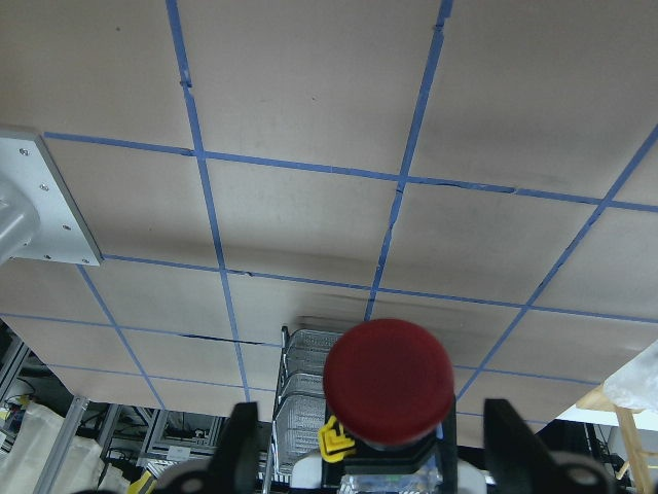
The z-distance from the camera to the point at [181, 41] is 18 inches.
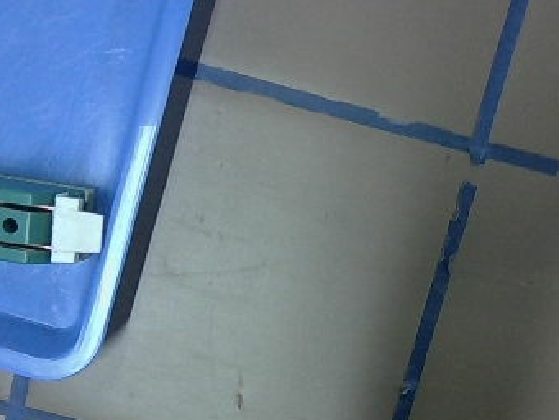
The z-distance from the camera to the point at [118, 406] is 19 inches.
